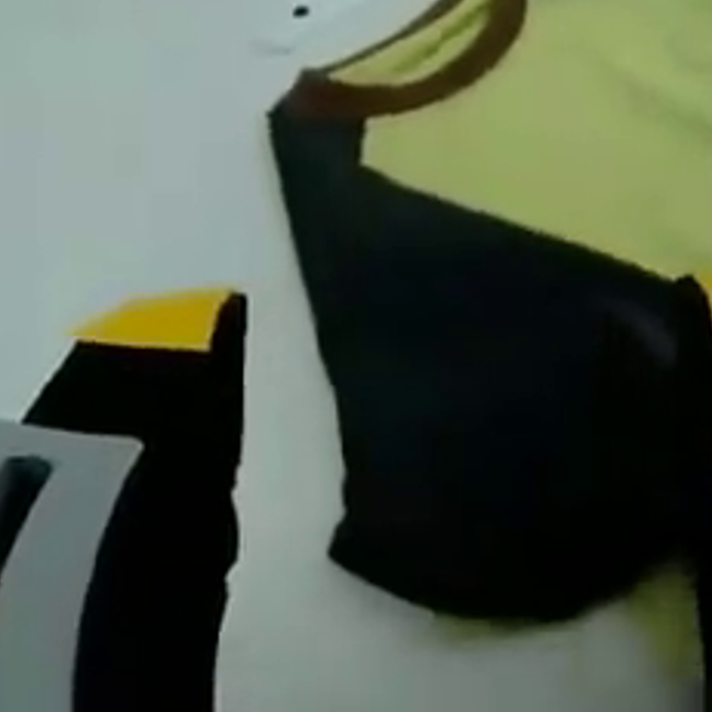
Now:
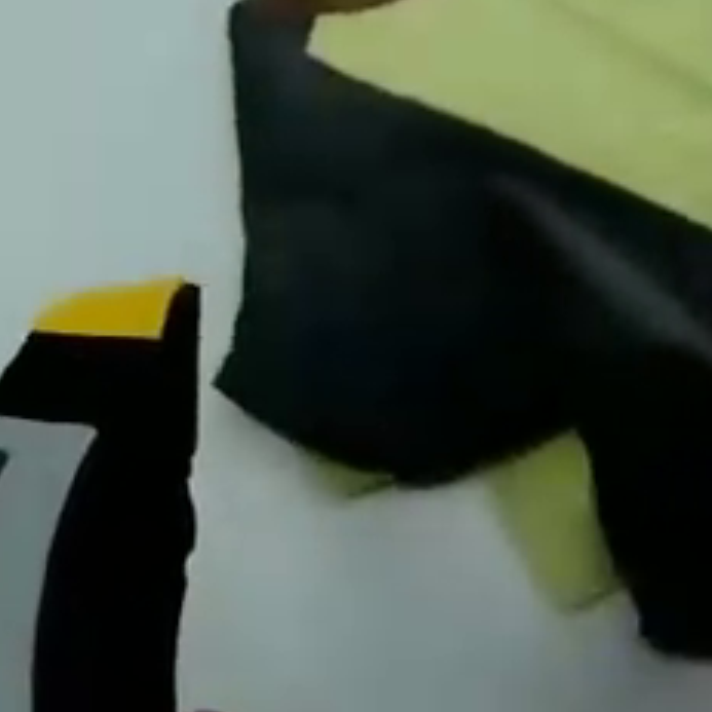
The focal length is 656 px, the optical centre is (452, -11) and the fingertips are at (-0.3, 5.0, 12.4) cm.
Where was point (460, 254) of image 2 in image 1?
[558, 386]
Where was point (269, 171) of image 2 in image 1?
[339, 303]
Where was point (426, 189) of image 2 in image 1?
[513, 316]
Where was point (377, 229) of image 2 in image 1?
[468, 367]
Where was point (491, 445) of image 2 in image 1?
[607, 581]
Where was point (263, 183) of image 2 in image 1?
[335, 318]
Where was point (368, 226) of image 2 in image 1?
[458, 364]
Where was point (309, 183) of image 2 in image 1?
[384, 314]
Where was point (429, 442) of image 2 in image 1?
[534, 579]
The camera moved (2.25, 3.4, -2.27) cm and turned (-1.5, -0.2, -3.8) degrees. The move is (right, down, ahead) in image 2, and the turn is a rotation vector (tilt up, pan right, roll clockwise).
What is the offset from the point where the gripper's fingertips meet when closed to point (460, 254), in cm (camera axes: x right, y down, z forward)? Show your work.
In image 1: (558, 386)
Lens distortion: too large to triangulate
Depth ≈ 19.8 cm
Right of the camera ≈ 0.3 cm
Down from the camera ≈ 8.5 cm
From the fingertips = (right, down, depth) - fingertips = (0.3, 8.5, 19.8) - (-0.3, 5.0, 12.4) = (0.6, 3.5, 7.4) cm
If I closed now, would that point be between the fingertips? no
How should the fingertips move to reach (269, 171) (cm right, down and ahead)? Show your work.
In image 1: (339, 303)
Lens distortion: too large to triangulate
Depth ≈ 23.1 cm
Right of the camera ≈ -6.8 cm
Down from the camera ≈ 6.8 cm
From the fingertips = (right, down, depth) - fingertips = (-6.8, 6.8, 23.1) - (-0.3, 5.0, 12.4) = (-6.5, 1.8, 10.7) cm
If I closed now, would that point be between the fingertips? no
